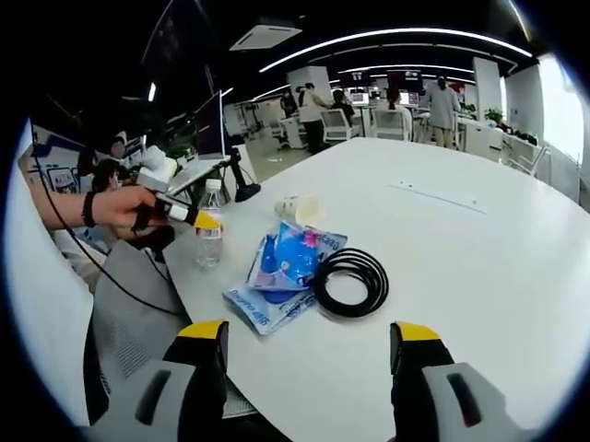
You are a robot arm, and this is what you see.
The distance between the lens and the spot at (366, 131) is 125 inches.
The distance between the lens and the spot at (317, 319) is 10 inches.
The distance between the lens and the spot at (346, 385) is 7 inches.
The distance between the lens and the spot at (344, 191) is 21 inches.
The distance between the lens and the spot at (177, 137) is 151 inches.
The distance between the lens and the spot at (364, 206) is 18 inches.
